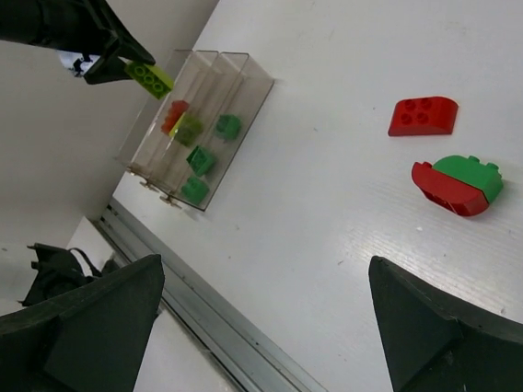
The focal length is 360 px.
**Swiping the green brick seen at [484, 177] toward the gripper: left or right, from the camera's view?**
Left.

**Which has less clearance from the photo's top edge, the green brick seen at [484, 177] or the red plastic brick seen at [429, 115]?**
The red plastic brick.

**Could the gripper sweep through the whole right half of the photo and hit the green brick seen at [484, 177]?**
Yes.

